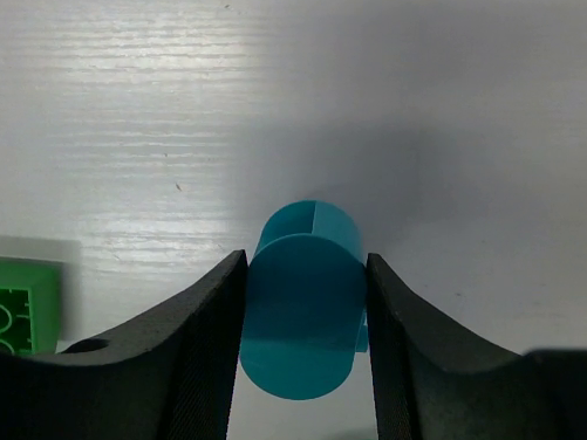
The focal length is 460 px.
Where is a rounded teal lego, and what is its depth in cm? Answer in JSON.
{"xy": [304, 330], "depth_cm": 14.1}
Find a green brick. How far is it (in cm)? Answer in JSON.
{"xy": [4, 301], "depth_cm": 17.3}
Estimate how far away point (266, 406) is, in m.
0.221
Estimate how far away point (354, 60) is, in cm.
17.4
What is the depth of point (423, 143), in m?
0.186
